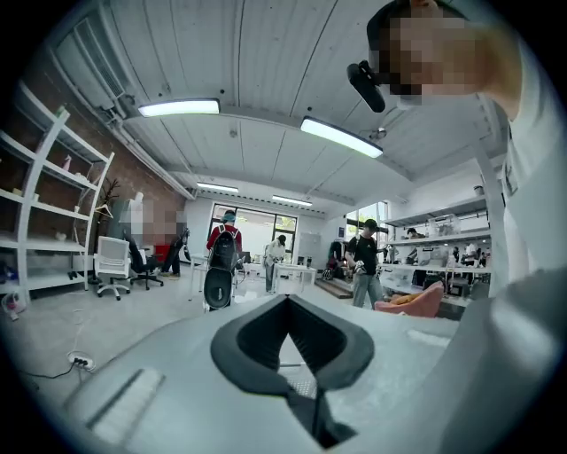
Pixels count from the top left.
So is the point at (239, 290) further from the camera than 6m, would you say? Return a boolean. false
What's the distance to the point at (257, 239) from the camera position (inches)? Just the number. 204.2
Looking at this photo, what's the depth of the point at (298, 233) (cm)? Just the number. 518.5
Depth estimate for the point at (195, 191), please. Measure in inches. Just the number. 174.4
